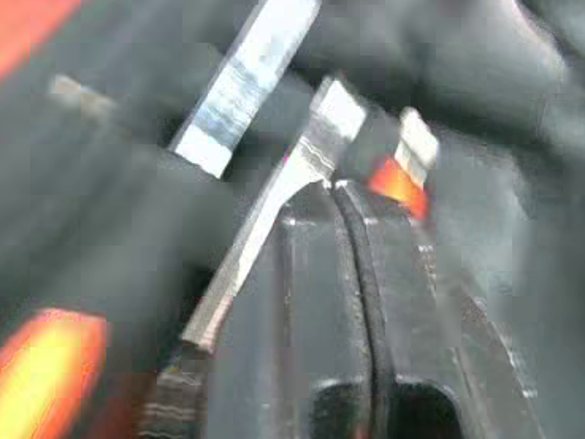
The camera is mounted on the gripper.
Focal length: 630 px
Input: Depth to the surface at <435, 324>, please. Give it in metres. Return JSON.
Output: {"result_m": 0.064}
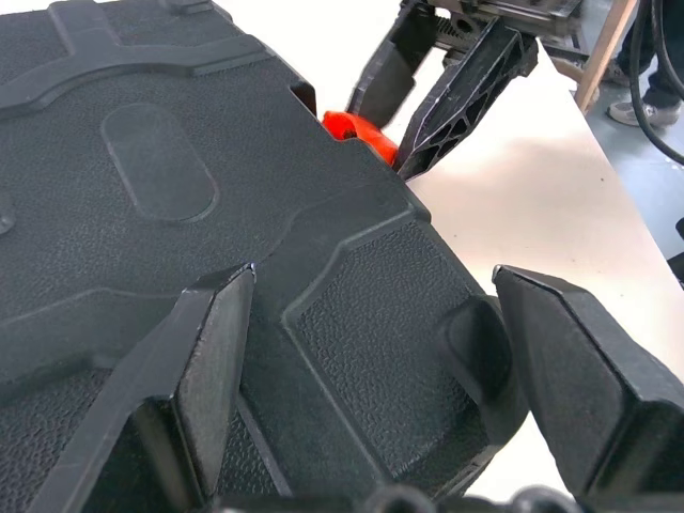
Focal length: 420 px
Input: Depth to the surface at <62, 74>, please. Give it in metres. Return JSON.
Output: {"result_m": 0.147}
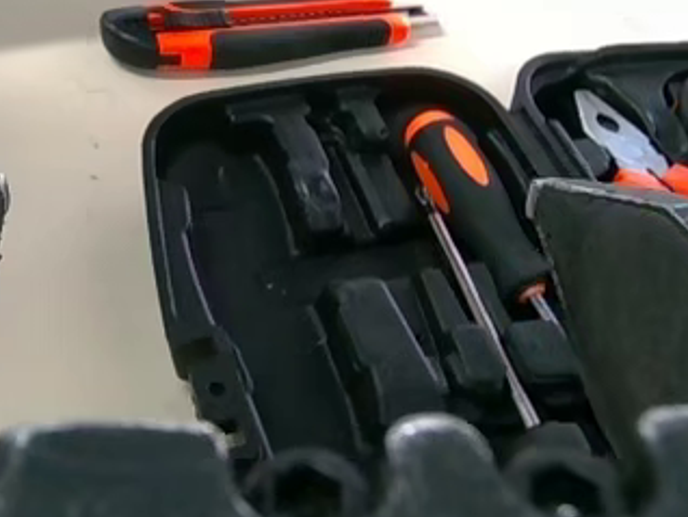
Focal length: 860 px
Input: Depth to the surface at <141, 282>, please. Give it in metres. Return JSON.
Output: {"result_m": 0.281}
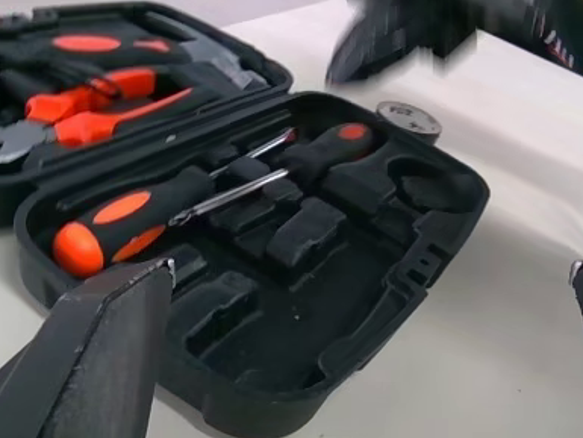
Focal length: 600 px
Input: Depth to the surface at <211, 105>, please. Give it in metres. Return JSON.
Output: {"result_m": 0.324}
